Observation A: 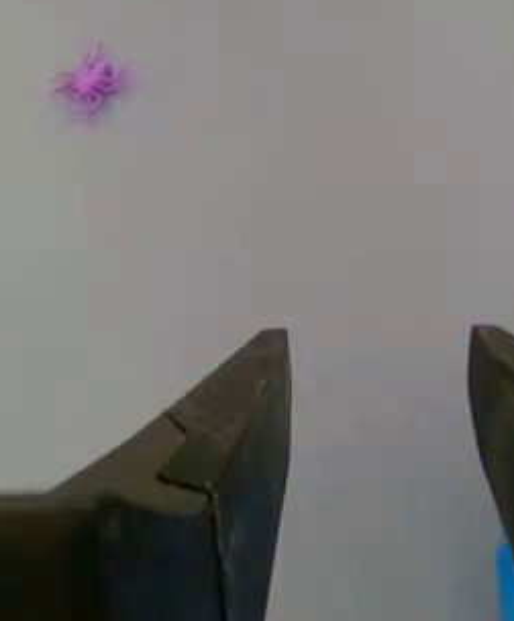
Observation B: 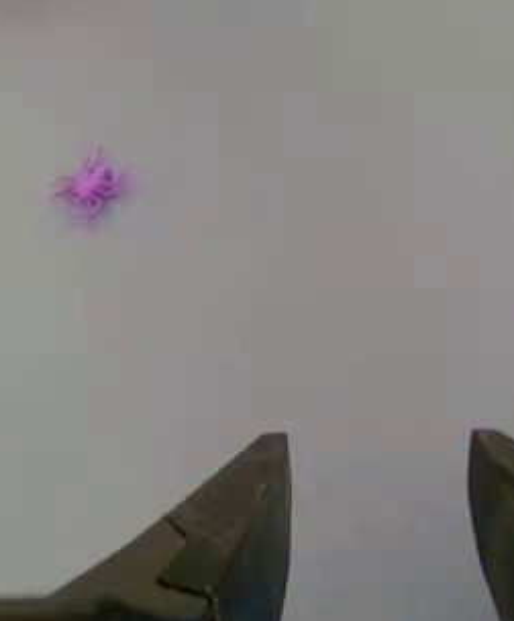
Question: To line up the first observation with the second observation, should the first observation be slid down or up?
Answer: Down

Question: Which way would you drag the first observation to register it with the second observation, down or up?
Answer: Down

